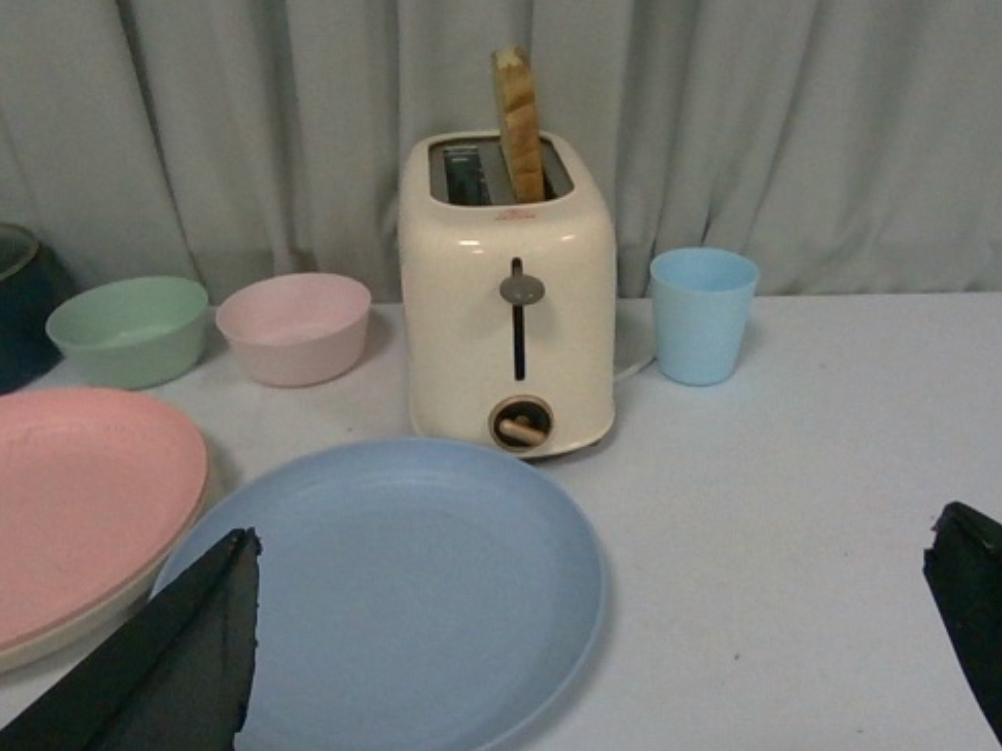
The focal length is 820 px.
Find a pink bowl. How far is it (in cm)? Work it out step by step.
Location: (313, 340)
Edges: (221, 330), (367, 330)
Span in the image = 367 - 221 = 146 px
Real span ≈ 11.4 cm
Distance = focal length · real span / span in the image = 820 · 11.4 / 146 = 64.0 cm
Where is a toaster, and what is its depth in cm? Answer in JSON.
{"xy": [509, 282], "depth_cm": 45.0}
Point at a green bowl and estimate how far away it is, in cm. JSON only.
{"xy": [126, 348], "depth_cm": 59.3}
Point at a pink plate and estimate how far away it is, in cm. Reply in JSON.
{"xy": [11, 519], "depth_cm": 48.8}
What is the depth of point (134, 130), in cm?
62.5
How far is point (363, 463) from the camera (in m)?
0.507
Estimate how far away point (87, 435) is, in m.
0.551
